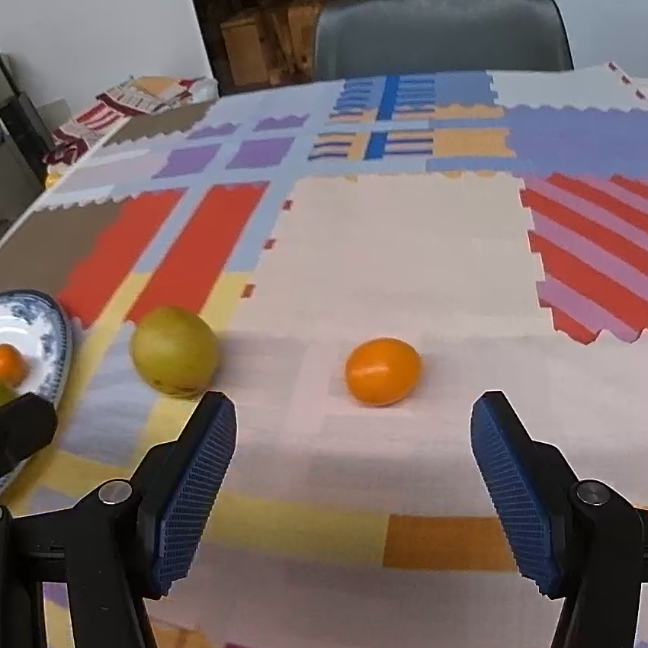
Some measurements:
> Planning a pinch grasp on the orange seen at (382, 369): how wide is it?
3.5 cm
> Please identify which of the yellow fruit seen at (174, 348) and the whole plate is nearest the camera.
The yellow fruit
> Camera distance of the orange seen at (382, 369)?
21.2 cm
